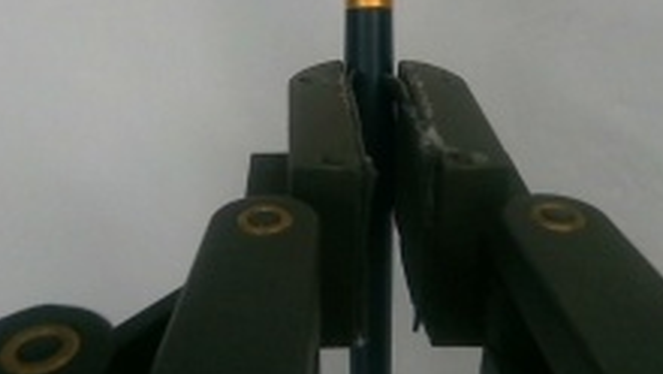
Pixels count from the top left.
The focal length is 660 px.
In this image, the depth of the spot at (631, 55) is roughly 153 millimeters.
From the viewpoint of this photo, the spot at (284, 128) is 152 millimeters away.
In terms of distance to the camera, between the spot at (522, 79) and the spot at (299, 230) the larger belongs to the spot at (522, 79).
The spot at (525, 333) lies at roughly 74 millimeters from the camera.
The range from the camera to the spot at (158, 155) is 152 millimeters.
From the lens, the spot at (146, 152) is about 152 millimeters away.
